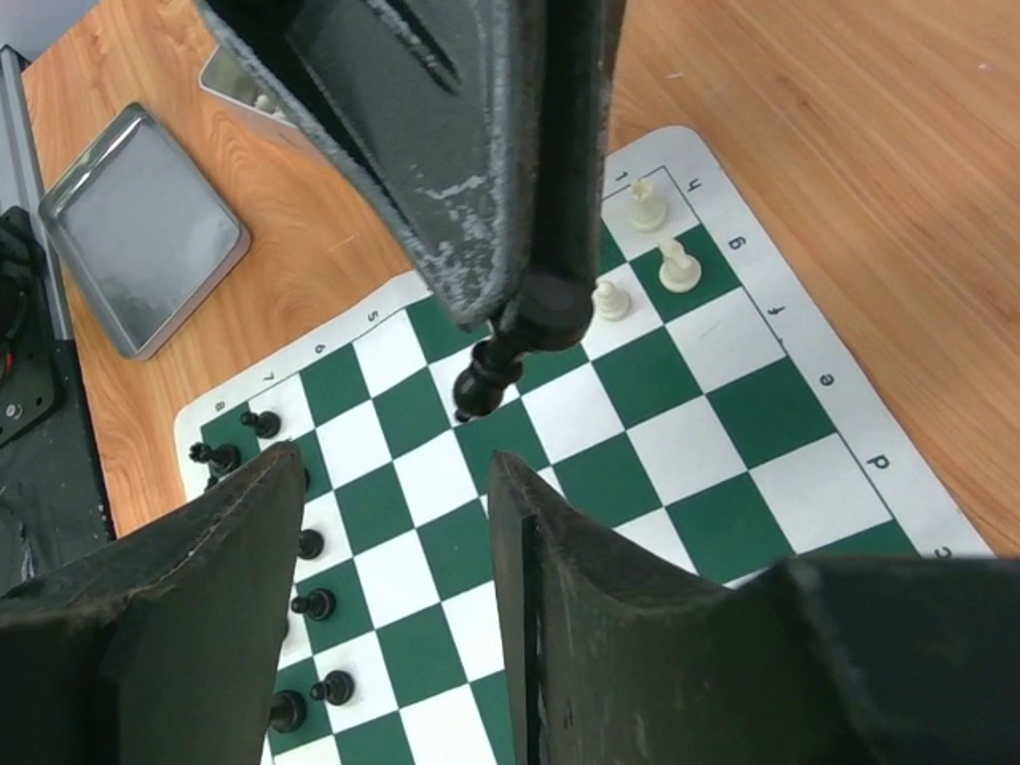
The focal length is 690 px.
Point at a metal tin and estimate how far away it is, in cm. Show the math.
Location: (147, 235)
Edge pixels: (81, 289), (198, 172)
Size in the image = √((198 - 81)² + (289 - 172)²) = 165 px
Physical size ≈ 12.1 cm
Distance = focal length × physical size / size in the image = 690 × 12.1 / 165 = 50.6 cm
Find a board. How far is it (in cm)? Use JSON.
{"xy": [706, 426], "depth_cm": 29.3}
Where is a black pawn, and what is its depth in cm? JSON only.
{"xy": [335, 689], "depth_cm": 32.4}
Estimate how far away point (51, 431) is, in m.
0.468
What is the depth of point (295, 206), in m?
0.433
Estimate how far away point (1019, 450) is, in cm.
24.6
